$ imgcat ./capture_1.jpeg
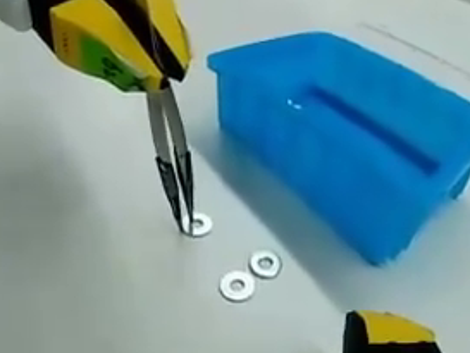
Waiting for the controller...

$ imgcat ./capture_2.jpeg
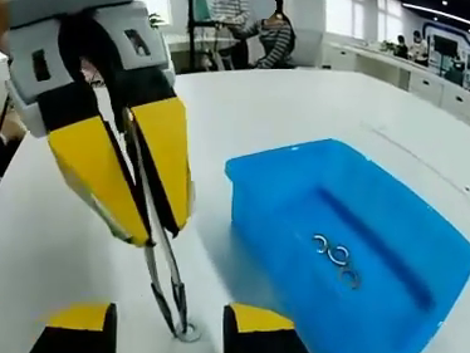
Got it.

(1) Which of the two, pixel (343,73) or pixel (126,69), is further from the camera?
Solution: pixel (343,73)
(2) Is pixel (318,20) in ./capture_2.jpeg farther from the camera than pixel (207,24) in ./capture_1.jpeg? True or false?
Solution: true
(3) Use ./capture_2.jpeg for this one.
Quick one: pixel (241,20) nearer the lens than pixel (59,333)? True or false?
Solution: false
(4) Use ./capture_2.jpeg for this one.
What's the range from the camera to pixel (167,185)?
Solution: 8.5 cm
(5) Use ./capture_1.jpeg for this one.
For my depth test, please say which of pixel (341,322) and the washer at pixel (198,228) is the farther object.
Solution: the washer at pixel (198,228)
